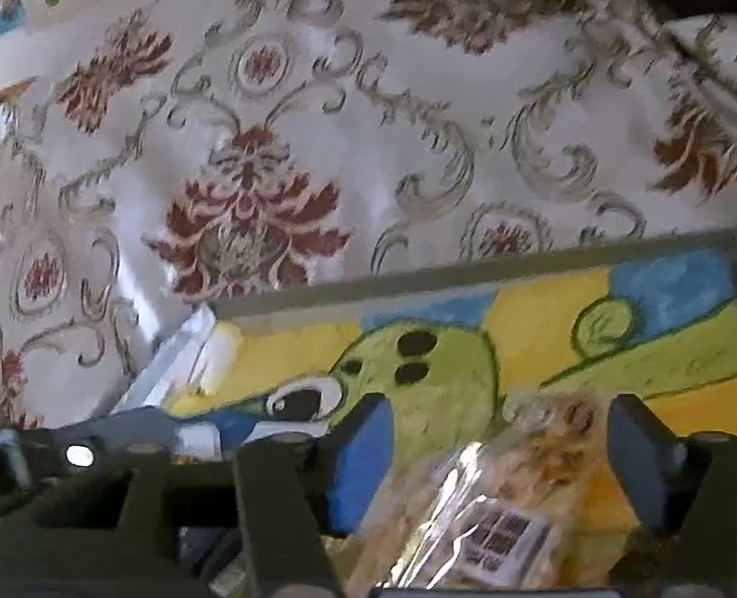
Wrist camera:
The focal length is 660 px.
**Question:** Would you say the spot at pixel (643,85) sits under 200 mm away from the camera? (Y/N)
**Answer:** N

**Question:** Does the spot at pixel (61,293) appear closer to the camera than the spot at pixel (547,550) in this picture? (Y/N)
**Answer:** N

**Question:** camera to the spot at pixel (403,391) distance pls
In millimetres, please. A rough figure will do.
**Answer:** ~356 mm

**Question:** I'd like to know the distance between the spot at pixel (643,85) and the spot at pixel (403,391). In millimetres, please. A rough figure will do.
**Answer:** ~334 mm

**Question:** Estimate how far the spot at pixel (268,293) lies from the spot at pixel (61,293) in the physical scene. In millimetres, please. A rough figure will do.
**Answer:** ~196 mm

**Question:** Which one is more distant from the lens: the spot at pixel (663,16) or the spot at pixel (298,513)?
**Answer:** the spot at pixel (663,16)

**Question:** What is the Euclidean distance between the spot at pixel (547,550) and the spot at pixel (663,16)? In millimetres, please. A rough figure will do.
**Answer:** ~583 mm

